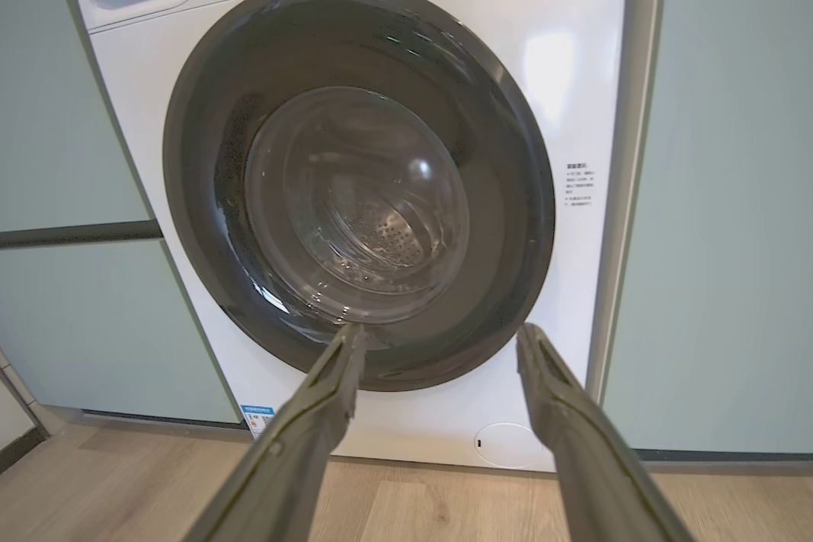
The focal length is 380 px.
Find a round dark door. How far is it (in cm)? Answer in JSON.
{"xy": [355, 199], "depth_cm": 50.5}
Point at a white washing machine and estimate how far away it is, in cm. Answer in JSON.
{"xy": [568, 100], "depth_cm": 40.0}
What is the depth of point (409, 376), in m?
0.546
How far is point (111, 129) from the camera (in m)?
0.493
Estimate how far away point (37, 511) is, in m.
0.690
